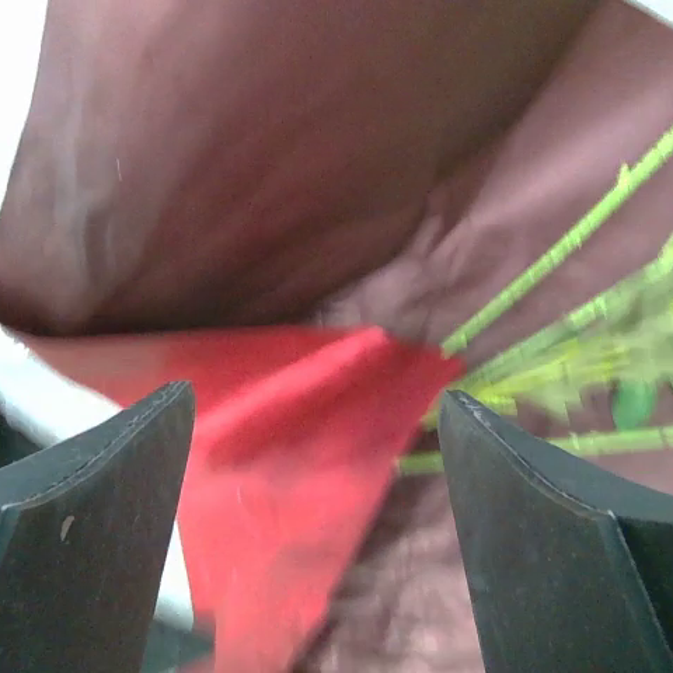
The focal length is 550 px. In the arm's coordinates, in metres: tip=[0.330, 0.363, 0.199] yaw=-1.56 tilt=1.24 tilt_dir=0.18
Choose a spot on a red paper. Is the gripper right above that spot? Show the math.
Red paper: at (310, 412)
Going straight down, the gripper lands at: (452, 463)
Offset right in the image ≈ -0.059 m
Offset up in the image ≈ 0.022 m
Image right, in the arm's axes = (cos(yaw), sin(yaw)) = (cos(-1.56), sin(-1.56)) = (0.011, -1.000)
Image up, in the arm's axes = (-sin(yaw), cos(yaw)) = (1.000, 0.011)
Move = offset right × image right + offset up × image up = -0.059 × (0.011, -1.000) + 0.022 × (1.000, 0.011) = (0.021, 0.059) m
Target = tip + move = (0.330, 0.363) + (0.021, 0.059) = (0.351, 0.422) m
Length of the move = √(0.021² + 0.059²) = 0.063 m
Lined up (within 0.02 m)? 0.063 ≥ 0.02, so no
